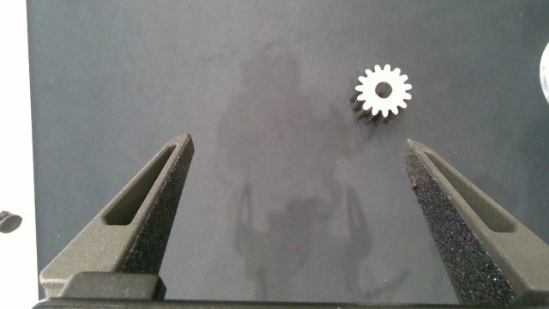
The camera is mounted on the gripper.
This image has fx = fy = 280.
Say whether point 59,97 is located less than 800 millimeters from the camera that shot this. (Y/N)
Y
Point 187,29: less than 660 millimeters from camera? (Y/N)
Y
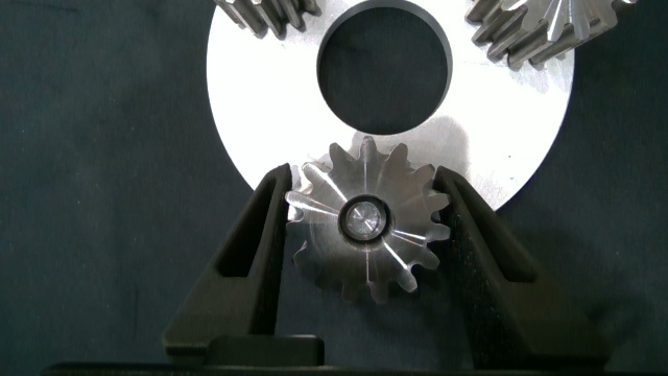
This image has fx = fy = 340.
Say whether point 607,219 is located less than 97 millimeters from the camera that shot this. (Y/N)
N
Point 126,25: less than 200 millimeters from camera? (Y/N)
Y
